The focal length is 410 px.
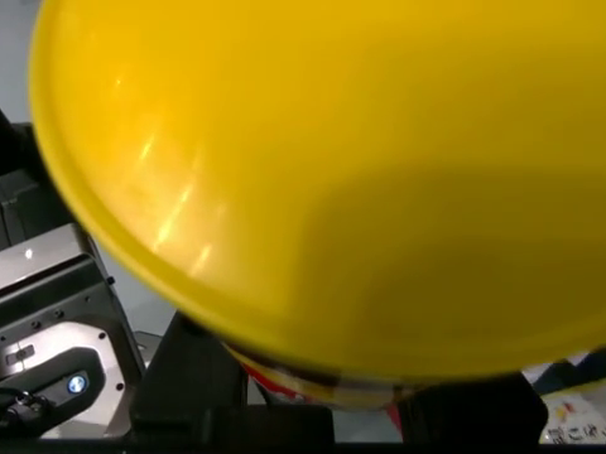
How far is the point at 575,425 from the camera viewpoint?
557 mm

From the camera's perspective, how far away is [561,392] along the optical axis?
0.579 metres

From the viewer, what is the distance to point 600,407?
565 mm

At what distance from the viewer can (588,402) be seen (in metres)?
0.569
